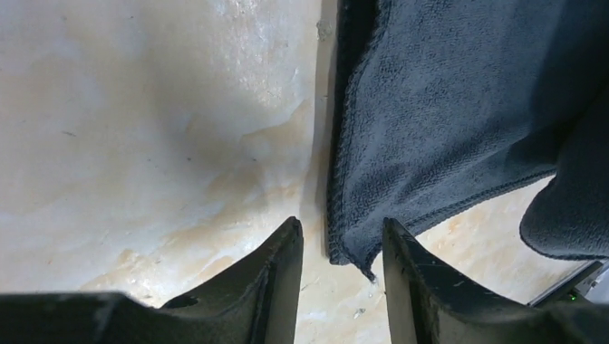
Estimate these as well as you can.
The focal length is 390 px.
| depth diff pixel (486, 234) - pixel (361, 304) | 4 cm |
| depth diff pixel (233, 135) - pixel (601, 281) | -52 cm |
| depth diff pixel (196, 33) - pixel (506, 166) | -11 cm |
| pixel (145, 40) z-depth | 11 cm |
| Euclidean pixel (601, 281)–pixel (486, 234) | 58 cm |
